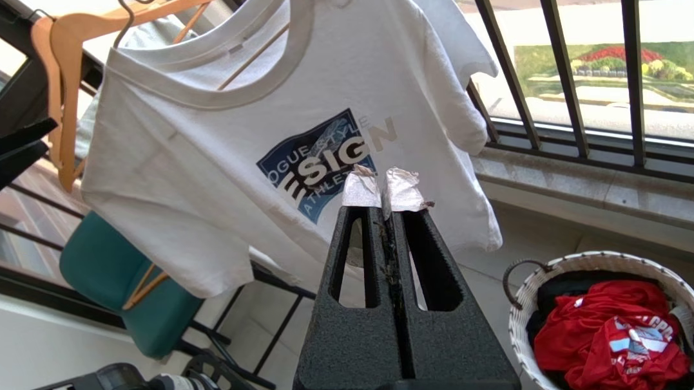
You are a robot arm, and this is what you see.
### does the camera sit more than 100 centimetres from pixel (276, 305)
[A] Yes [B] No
A

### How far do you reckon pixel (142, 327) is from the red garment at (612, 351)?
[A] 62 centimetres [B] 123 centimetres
B

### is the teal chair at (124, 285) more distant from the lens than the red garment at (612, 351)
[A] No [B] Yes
B

